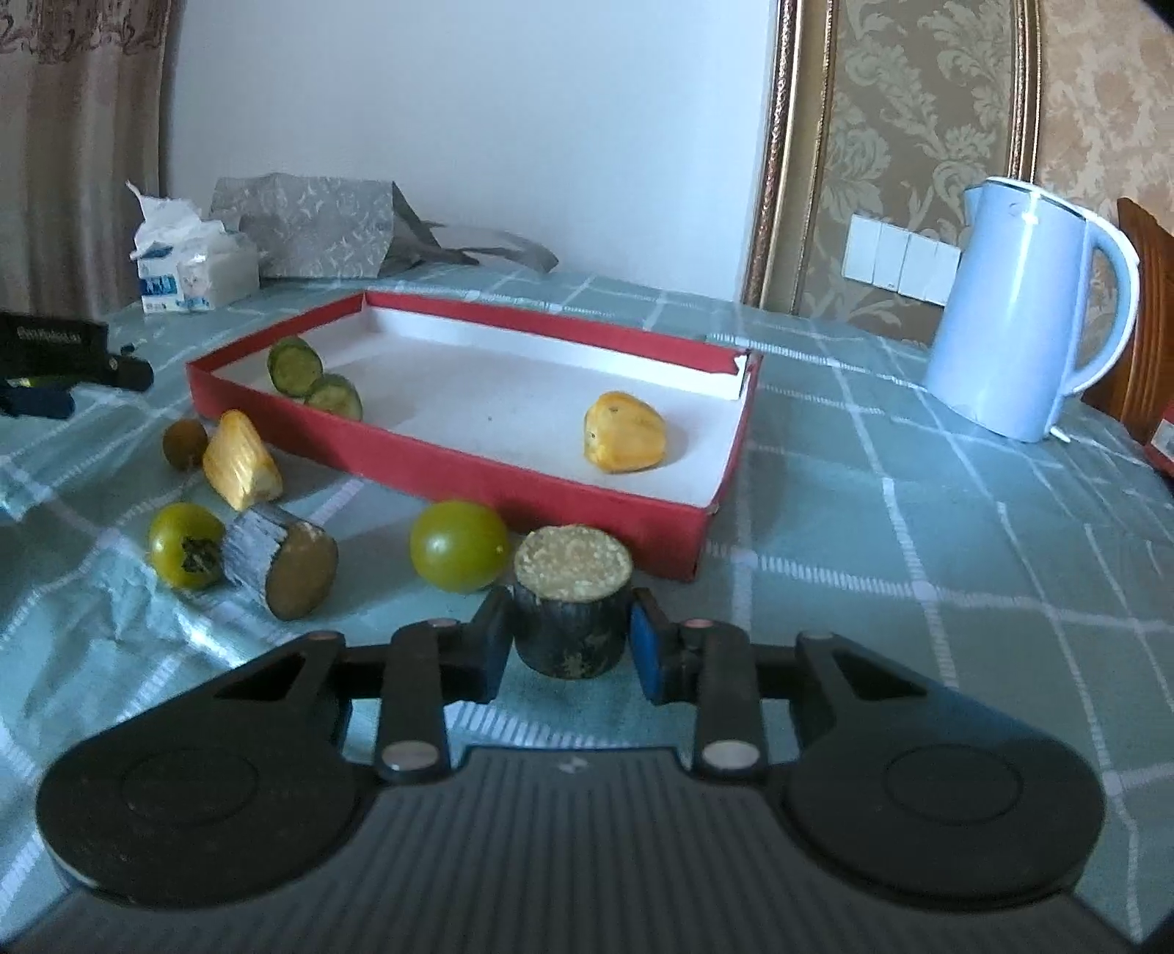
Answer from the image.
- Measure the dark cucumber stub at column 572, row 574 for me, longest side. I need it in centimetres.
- approximately 4.0 centimeters
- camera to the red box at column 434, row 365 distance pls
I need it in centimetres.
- approximately 37.3 centimeters
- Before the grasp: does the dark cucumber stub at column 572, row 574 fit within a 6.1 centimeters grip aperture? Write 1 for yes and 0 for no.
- 1
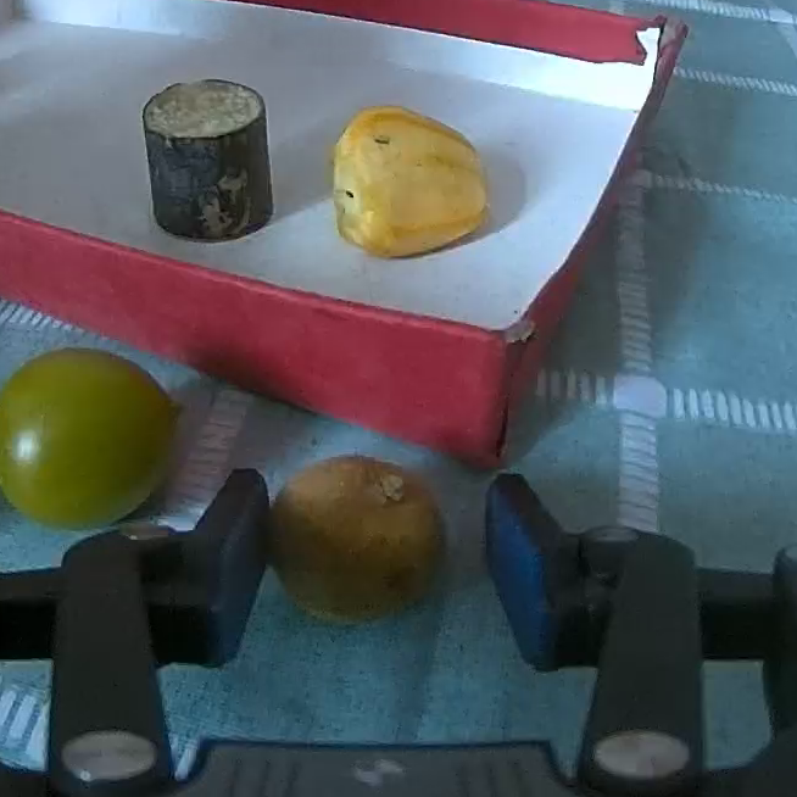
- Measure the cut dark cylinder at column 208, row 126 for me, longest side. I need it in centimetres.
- approximately 4.6 centimeters
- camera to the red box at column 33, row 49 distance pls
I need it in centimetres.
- approximately 37.5 centimeters
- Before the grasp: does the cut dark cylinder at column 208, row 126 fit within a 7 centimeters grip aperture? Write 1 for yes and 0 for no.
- 1
